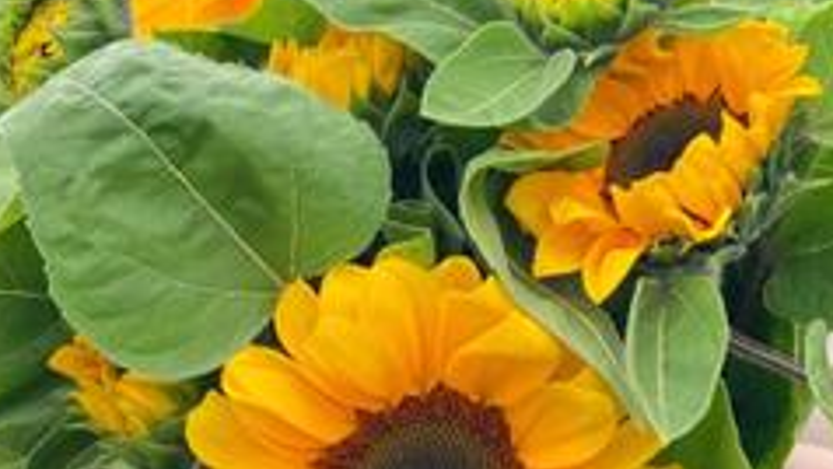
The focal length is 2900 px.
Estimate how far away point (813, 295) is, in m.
1.237
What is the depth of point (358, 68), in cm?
123.0
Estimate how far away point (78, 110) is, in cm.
117.1
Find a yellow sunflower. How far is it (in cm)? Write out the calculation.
Position in the image: (659, 148)
Endpoints: (533, 264), (792, 36)
Span in the image = √((792 − 533)² + (264 − 36)²) = 345 px
Actual span ≈ 14.2 cm
Depth = focal length × actual span ÷ span in the image = 2900 × 14.2 ÷ 345 = 119.4 cm
